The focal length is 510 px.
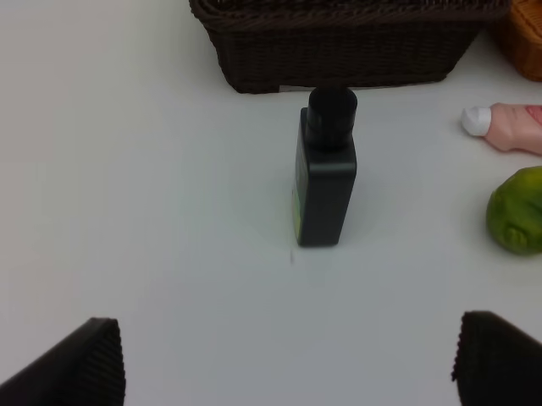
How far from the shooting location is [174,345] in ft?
1.204

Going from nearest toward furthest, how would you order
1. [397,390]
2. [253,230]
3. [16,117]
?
[397,390]
[253,230]
[16,117]

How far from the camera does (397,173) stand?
18.41 inches

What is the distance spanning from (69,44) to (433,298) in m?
0.444

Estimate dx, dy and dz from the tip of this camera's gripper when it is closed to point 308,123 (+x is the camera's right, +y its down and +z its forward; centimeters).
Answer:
(1.7, -8.1, 19.0)

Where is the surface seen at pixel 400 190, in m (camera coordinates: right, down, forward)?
(0.111, -0.014, 0.456)

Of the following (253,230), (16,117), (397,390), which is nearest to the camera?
(397,390)

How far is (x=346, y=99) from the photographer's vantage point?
12.00 inches

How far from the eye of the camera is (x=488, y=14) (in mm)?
446

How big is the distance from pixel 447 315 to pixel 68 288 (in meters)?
0.286

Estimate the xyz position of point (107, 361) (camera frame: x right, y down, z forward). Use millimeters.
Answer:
(-37, 34, 113)

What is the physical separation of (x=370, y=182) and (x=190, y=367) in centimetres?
22.1

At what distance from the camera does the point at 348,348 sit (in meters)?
0.370

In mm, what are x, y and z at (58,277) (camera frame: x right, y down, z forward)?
(-165, 54, 394)

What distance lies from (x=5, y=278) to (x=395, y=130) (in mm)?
361

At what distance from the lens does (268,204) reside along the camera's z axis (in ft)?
1.451

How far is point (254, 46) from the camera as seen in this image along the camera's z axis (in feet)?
1.501

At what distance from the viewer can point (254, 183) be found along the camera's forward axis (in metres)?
0.455

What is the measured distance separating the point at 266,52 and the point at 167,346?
26.8 centimetres

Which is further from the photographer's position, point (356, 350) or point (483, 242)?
point (483, 242)

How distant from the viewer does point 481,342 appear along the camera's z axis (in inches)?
4.27

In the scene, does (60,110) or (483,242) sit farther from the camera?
(60,110)

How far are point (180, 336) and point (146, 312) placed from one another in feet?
0.106

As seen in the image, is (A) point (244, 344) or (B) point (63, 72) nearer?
(A) point (244, 344)

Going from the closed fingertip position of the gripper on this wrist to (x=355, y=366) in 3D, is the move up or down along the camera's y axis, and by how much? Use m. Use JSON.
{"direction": "down", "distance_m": 0.083}

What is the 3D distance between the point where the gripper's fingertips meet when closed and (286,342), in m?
0.257

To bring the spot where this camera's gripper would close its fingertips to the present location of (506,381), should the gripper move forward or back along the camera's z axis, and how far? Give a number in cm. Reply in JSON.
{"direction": "back", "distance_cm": 2.5}
